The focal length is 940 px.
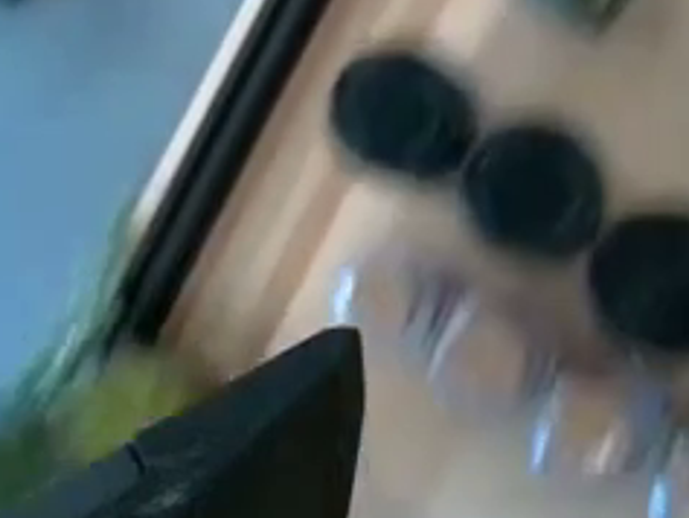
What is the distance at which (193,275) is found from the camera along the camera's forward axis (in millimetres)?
481

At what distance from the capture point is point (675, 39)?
1.148 feet

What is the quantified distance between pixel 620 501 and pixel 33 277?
1.281 m

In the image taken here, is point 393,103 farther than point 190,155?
No

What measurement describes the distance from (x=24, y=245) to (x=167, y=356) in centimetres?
109.9

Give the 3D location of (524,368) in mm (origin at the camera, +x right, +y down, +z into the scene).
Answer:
(60, 36, 308)

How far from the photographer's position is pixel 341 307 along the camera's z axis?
0.334 metres

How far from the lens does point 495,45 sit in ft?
1.245

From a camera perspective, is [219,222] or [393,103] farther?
[219,222]

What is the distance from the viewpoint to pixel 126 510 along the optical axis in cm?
6.9

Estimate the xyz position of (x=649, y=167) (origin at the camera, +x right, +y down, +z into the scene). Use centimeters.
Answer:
(11.9, -3.5, 35.1)

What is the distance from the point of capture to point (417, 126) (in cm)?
27.8

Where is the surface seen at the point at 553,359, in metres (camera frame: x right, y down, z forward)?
(0.074, 0.035, 0.324)

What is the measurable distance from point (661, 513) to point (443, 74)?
15.3cm

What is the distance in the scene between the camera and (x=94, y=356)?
1.433 ft

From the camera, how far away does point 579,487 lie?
13.95 inches

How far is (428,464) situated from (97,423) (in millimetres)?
133

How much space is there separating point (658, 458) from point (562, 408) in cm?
3.9

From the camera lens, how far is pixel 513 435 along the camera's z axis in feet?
1.201

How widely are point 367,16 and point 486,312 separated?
196 mm
